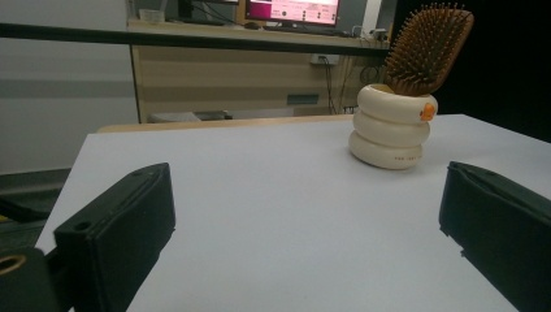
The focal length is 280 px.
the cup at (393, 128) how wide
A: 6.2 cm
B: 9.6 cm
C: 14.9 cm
B

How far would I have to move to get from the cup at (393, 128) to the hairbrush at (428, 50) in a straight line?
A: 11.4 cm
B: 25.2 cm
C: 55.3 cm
A

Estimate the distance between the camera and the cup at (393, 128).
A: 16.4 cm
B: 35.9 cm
B

